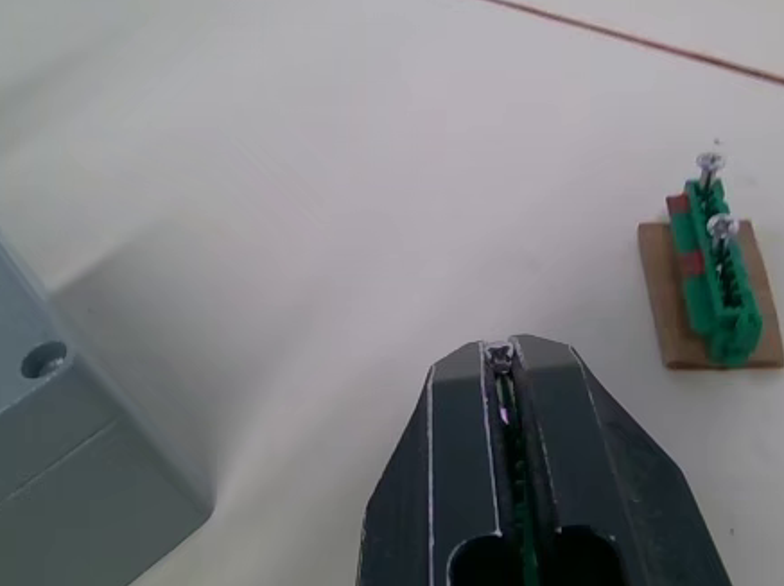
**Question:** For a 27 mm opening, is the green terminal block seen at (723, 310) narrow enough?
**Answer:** Yes.

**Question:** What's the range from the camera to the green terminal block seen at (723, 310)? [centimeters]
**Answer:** Around 14.0 cm.

